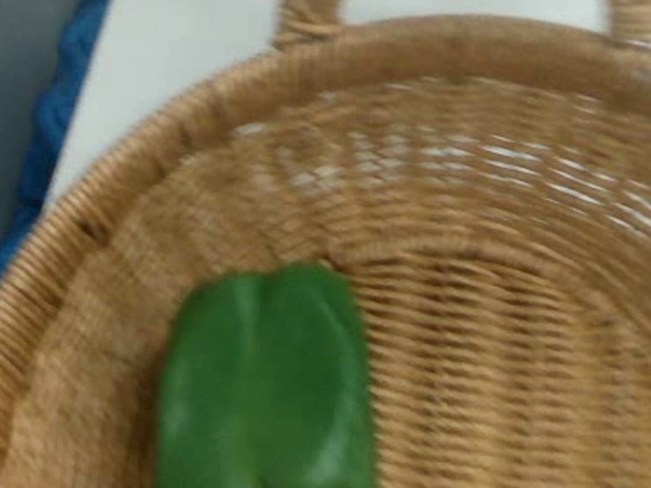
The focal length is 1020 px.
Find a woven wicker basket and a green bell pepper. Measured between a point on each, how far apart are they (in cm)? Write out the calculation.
Woven wicker basket: pixel (523, 46), depth ≈ 29.7 cm
Green bell pepper: pixel (263, 400), depth ≈ 28.2 cm
Offset in the image plane ≈ 12.6 cm
Depth offset = 29.7 - 28.2 = 1.5 cm
Distance = √(offset in the image plane² + depth offset²) = √(12.6² + 1.5²) = 12.7 cm
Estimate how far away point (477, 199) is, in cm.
34.7
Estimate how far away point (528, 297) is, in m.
0.344
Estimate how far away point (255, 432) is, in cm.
27.9
